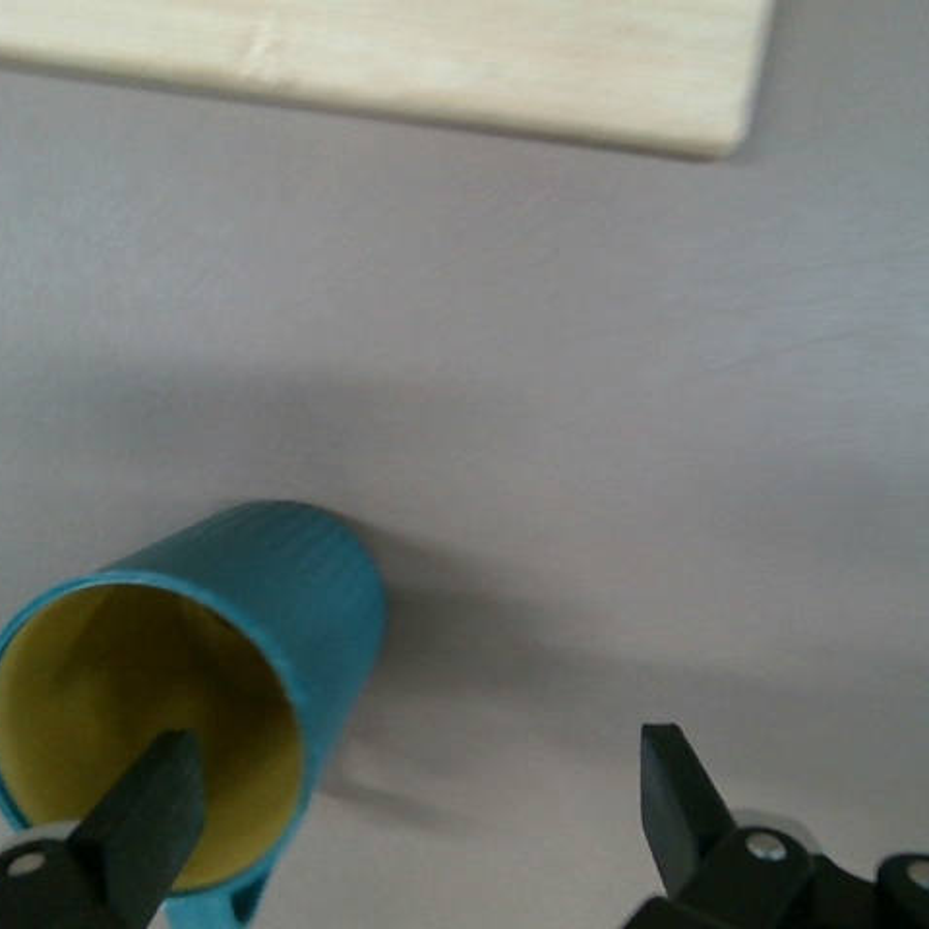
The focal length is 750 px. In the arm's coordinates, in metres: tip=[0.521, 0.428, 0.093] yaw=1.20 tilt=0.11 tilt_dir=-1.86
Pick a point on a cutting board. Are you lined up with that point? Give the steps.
Cutting board: pixel (657, 76)
Spot straight below the gripper: (467, 608)
Gap right in the image ≈ 0.058 m
Gap up in the image ≈ 0.163 m
Image right, in the arm's axes = (cos(yaw), sin(yaw)) = (cos(1.20), sin(1.20)) = (0.362, 0.932)
Image up, in the arm's axes = (-sin(yaw), cos(yaw)) = (-0.932, 0.362)
Move = gap right × image right + gap up × image up = 0.058 × (0.362, 0.932) + 0.163 × (-0.932, 0.362) = (-0.131, 0.113) m
New position = tip + move = (0.521, 0.428) + (-0.131, 0.113) = (0.390, 0.541) m
Distance to move = √((-0.131)² + 0.113²) = 0.173 m
Lined up (within 0.02 m)? 0.173 ≥ 0.02, so no
